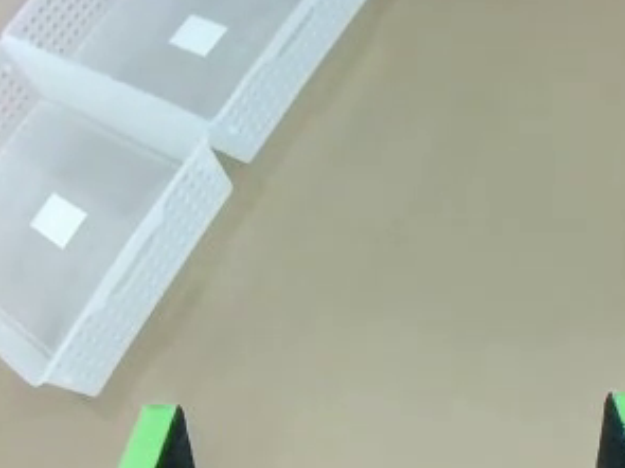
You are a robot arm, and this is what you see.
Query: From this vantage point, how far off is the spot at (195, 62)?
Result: About 67.2 cm.
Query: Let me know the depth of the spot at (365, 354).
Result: About 50.3 cm.
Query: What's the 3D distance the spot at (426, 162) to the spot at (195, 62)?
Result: About 24.4 cm.
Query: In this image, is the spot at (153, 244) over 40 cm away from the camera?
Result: Yes.
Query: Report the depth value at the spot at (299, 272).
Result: About 54.7 cm.
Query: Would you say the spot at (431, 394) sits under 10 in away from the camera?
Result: No.
